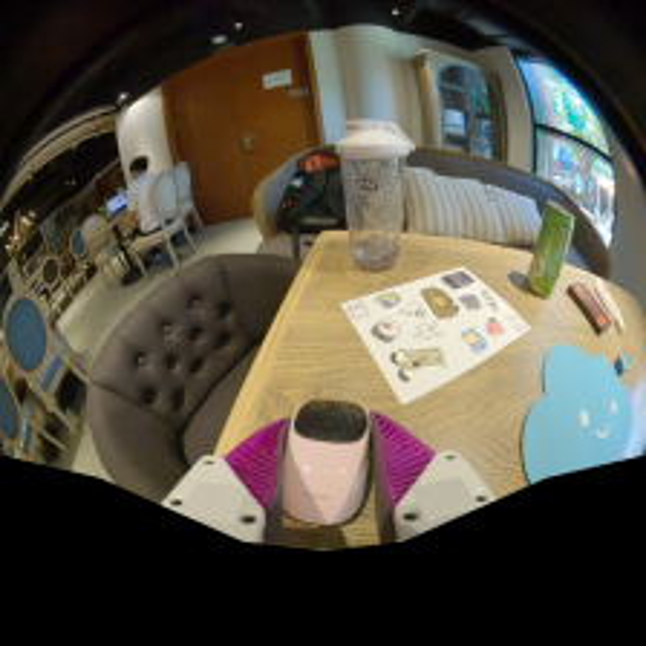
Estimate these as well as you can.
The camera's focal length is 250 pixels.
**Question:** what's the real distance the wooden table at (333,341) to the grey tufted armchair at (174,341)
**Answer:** about 41.1 centimeters

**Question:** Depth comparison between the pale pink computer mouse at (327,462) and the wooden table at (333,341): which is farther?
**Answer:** the wooden table

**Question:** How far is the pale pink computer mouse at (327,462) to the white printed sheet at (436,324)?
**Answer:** about 21.8 centimeters

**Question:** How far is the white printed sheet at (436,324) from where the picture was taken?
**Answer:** about 27.4 centimeters

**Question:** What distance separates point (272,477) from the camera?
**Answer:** about 8.8 centimeters

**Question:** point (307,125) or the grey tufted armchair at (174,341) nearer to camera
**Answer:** the grey tufted armchair at (174,341)

